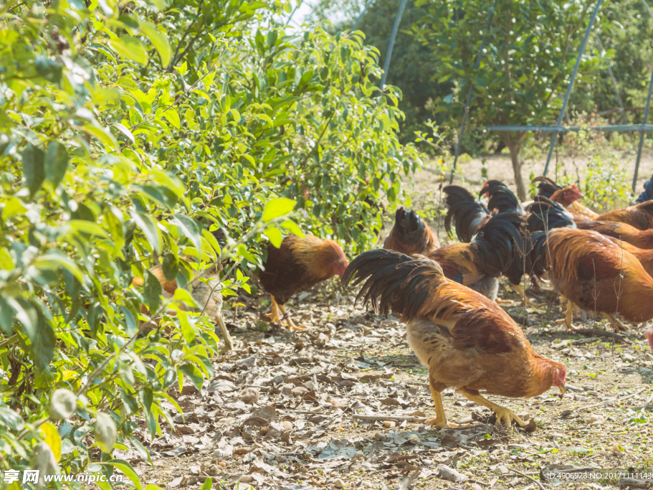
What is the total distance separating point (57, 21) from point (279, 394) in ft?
12.3

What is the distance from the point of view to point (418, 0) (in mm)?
10966

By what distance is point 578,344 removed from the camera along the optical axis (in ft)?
19.3

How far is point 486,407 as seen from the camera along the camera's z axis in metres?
4.43

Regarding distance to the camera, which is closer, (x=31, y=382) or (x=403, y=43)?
(x=31, y=382)

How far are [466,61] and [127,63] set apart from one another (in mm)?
10476

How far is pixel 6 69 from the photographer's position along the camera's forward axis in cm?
127

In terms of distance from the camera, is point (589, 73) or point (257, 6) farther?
point (589, 73)

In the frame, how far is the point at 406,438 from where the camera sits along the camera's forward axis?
3884 mm

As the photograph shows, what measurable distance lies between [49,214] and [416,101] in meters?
21.2

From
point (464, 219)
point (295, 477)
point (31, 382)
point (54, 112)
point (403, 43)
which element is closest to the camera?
point (54, 112)

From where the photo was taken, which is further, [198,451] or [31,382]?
[198,451]

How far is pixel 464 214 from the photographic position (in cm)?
828

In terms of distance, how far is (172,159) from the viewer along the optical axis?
10.9 ft

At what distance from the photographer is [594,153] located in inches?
544

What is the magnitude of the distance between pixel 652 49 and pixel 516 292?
18222mm

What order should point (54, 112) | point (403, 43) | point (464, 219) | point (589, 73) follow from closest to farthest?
point (54, 112) → point (464, 219) → point (589, 73) → point (403, 43)

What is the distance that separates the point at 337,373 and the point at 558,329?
283 cm

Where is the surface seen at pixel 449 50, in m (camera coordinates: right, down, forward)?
(2.67, -4.21, 12.52)

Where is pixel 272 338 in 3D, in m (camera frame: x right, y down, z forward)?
(-0.55, 0.96, 5.97)

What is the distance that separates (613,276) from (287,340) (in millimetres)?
3405

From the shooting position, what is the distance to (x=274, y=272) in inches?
244

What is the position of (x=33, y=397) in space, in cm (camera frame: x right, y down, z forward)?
(-82, 43, 164)
